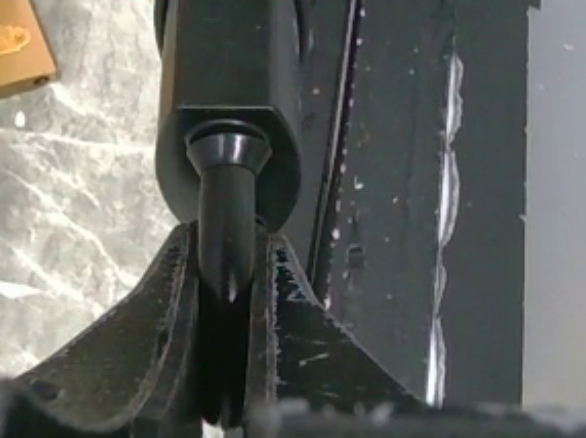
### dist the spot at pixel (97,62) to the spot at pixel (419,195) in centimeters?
19.4 cm

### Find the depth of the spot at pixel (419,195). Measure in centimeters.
46.0 cm

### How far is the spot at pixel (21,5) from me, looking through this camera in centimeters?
40.6 cm

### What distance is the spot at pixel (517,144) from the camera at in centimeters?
48.9 cm

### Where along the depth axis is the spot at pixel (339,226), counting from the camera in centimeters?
44.4 cm

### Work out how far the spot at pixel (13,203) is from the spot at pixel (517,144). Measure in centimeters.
29.3 cm

